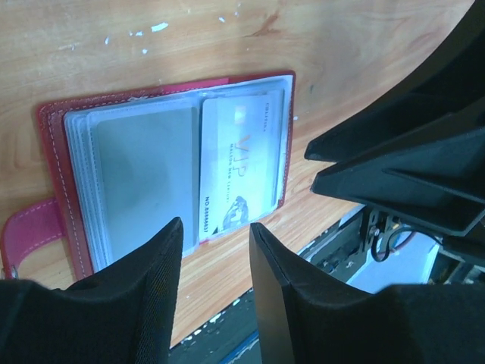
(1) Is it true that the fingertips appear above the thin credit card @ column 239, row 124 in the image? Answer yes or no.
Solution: No.
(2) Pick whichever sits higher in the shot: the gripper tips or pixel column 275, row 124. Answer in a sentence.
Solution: In the shot, pixel column 275, row 124 appears higher than the gripper tips.
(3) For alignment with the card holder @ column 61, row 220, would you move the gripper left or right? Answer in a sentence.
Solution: Compared with the jaws, the card holder @ column 61, row 220 is off to the left.
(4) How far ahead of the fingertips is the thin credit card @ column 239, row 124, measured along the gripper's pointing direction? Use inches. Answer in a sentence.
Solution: Along the tool axis, the thin credit card @ column 239, row 124 sits beyond the tool tip by 2.7 in.
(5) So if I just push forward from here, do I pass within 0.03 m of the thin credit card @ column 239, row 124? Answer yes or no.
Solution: Yes
